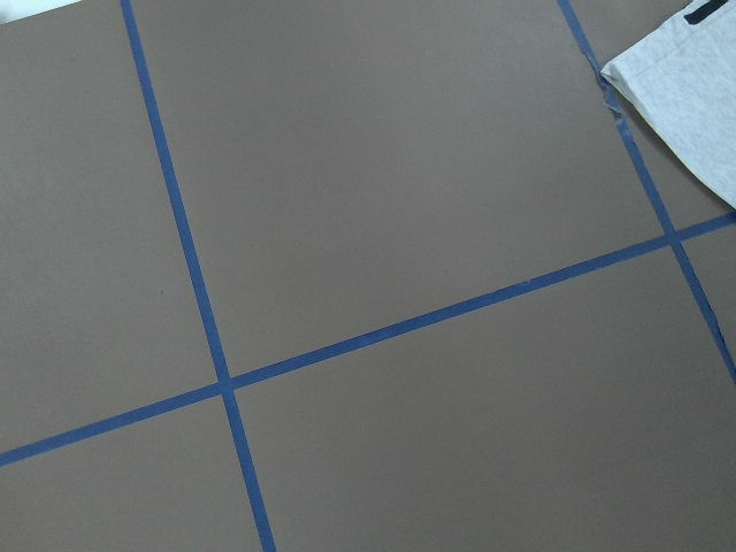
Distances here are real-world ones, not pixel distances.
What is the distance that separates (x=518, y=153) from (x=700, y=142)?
6.50 inches

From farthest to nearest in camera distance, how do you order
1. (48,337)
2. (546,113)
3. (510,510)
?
(546,113) → (48,337) → (510,510)

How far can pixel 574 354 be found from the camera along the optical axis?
0.45 m

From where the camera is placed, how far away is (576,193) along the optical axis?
18.63 inches

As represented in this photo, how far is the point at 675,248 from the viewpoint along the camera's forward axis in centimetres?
46.3

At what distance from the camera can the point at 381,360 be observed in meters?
0.45

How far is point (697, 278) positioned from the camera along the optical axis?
1.500 ft

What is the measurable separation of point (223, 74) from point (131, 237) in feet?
0.57

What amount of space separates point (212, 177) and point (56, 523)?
0.31 meters

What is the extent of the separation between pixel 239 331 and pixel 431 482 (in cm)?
20.1

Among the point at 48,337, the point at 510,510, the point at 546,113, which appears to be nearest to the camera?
the point at 510,510

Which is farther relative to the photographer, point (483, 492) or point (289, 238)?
point (289, 238)

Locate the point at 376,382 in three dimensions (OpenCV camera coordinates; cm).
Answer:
(0.7, 8.6, 44.5)

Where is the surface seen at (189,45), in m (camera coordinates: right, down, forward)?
(-0.171, -0.222, 0.508)

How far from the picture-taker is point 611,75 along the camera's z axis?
1.612 ft

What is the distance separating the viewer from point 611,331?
449 millimetres

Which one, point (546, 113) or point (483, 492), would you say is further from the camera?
point (546, 113)

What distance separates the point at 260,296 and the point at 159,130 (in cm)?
18.4

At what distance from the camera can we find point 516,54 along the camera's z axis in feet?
1.64

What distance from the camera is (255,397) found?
444 mm

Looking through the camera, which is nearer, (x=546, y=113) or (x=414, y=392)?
(x=414, y=392)

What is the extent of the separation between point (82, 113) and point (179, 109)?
9.2 centimetres

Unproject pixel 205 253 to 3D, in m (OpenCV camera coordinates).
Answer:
(-0.143, -0.022, 0.468)
